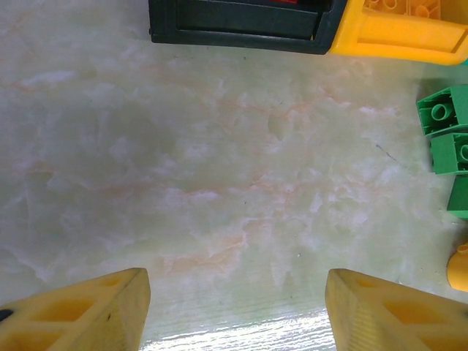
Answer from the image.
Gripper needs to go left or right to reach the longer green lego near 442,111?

right

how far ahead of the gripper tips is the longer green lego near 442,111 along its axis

165 millimetres

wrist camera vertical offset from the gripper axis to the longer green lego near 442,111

up by 4 millimetres

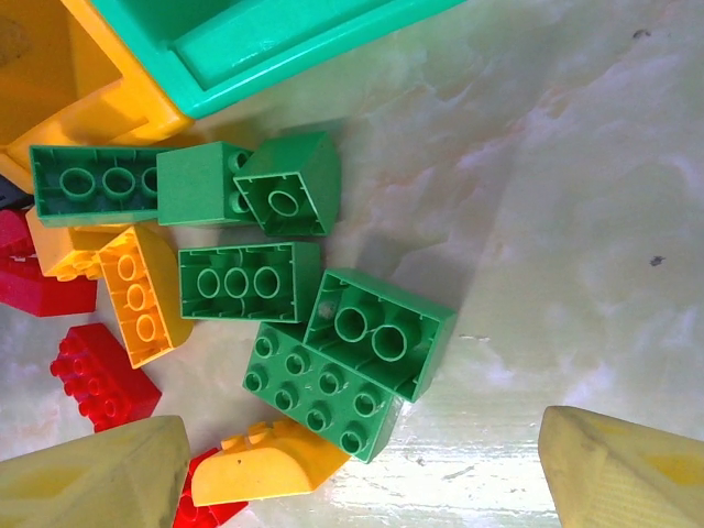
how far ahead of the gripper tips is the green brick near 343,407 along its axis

55 millimetres

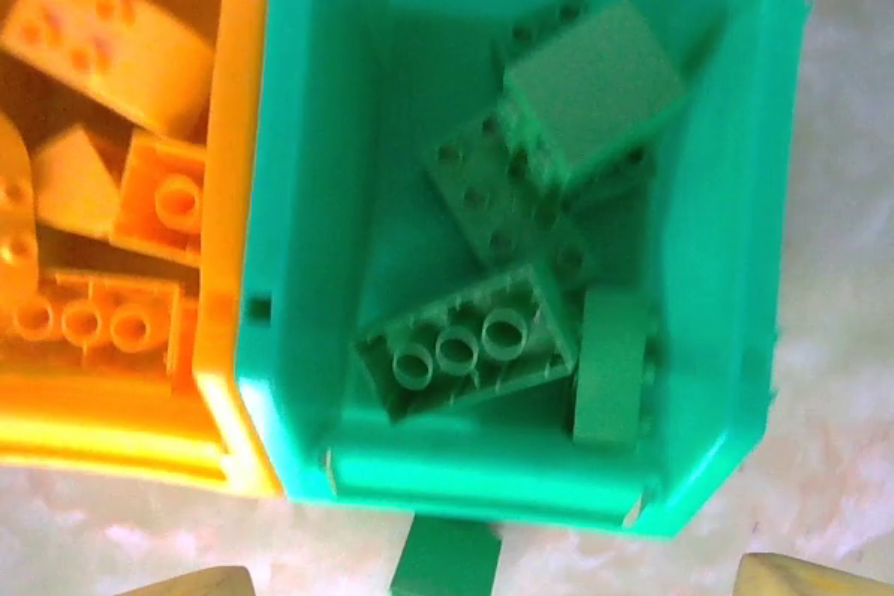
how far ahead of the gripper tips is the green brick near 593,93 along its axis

98 millimetres

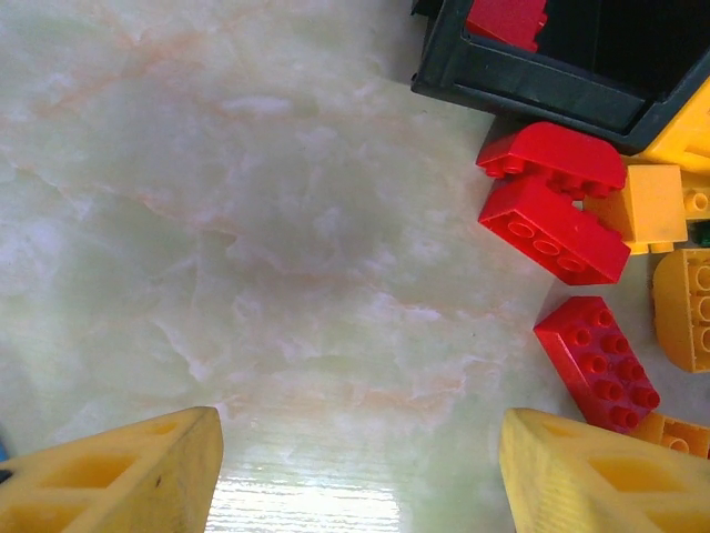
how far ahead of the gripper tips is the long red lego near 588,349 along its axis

97 millimetres

